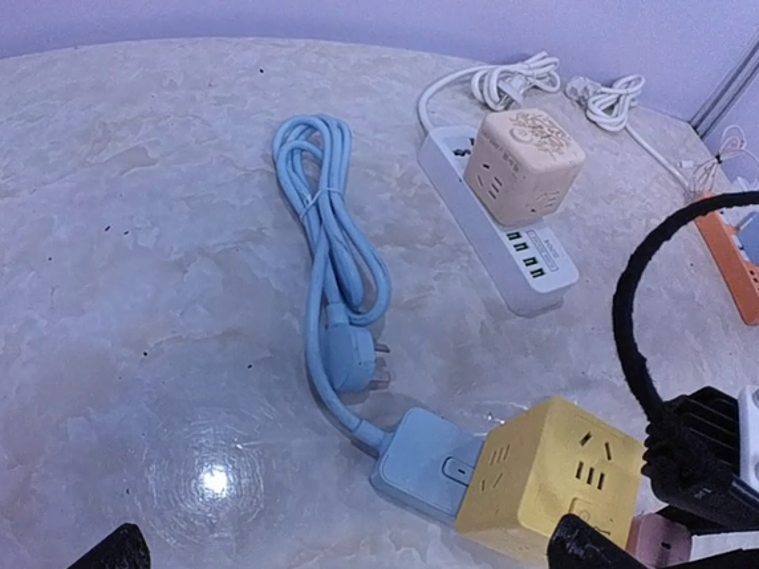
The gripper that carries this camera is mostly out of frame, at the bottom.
> How far are the tips of the gripper jaws from the pale blue power strip seen at (427, 456)?
0.135 meters.
> How far are the tips of the gripper jaws from the white power strip seen at (531, 268)?
0.248 meters.
